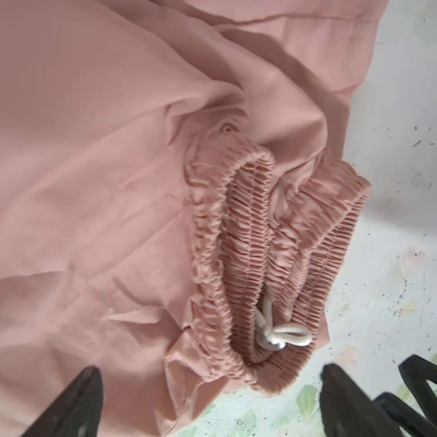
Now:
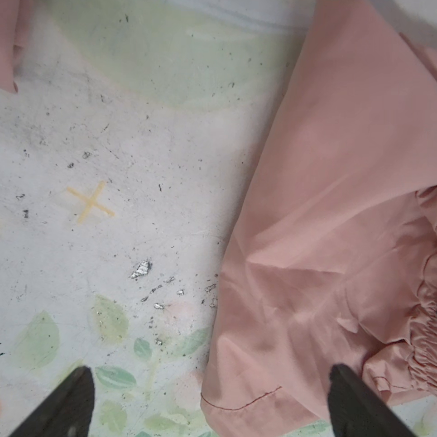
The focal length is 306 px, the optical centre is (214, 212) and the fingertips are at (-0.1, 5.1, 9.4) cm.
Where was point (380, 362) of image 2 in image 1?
[176, 354]
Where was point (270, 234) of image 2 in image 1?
out of view
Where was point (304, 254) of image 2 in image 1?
out of view
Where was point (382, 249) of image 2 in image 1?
[159, 217]
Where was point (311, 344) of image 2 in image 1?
[56, 361]
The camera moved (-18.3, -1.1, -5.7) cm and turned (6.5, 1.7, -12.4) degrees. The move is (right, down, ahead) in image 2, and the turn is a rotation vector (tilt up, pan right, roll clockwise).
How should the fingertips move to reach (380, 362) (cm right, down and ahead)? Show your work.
Match in image 1: (176, 354)
Lens distortion: small
With the camera's turn undone = (176, 354) rotated by (-6.5, -1.7, 12.4) degrees = (129, 386)
Shift in x = 129 - 380 = -251 px
Pixels from centre = 129 - 214 = -85 px
Depth = (focal length × move right - pixels from centre × move ahead) / shift = (306 × (-18.3) - (-85) × (-5.7)) / (-251) = (-5599.8 - 484.5) / (-251) = -6084.3 / (-251) = 24.2 cm
Right of the camera ≈ 13.2 cm
Down from the camera ≈ 11.2 cm
Offset = (right, down, depth) - fingertips = (13.2, 11.2, 24.2) - (-0.1, 5.1, 9.4) = (13.3, 6.1, 14.8) cm
Between the fingers? no
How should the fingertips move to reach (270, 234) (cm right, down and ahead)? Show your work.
Match in image 1: out of view, so can't triangulate
Depth ≈ 18.7 cm
Right of the camera = (x - centre x) × depth / focal length = (270 - 214) × 18.7 / 306 = 3.4 cm
Down from the camera = (y - centre y) × depth / focal length = (234 - 212) × 18.7 / 306 = 1.3 cm
Offset = (right, down, depth) - fingertips = (3.4, 1.3, 18.7) - (-0.1, 5.1, 9.4) = (3.5, -3.8, 9.3) cm
Between the fingers? no
